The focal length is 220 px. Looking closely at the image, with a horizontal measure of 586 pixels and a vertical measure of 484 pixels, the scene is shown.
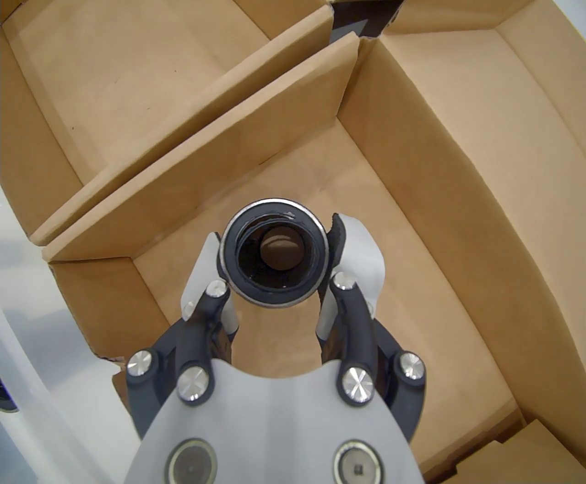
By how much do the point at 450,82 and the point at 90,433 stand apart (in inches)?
15.28

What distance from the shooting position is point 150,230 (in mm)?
161

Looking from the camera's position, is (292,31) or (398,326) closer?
(292,31)

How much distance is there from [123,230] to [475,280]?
0.237 m

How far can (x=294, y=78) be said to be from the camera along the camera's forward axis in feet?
0.364

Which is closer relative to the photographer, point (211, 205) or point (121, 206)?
point (121, 206)

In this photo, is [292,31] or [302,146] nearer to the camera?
[292,31]

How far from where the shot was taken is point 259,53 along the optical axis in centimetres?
11.2

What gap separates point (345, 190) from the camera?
17.2 centimetres

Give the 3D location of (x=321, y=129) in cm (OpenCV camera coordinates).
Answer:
(2.6, -8.3, 17.4)

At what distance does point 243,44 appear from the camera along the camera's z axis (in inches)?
7.00

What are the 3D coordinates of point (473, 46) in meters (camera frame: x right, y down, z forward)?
(0.137, -0.139, 0.147)

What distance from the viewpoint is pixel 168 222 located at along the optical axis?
166mm

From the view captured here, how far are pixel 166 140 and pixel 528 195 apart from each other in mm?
200

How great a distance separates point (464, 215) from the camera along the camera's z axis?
0.410 feet

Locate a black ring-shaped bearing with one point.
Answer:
(275,251)

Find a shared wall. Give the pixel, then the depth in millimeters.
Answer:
(206,151), 121 millimeters

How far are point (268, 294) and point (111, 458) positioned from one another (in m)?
0.249

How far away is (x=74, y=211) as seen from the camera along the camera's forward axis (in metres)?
0.115
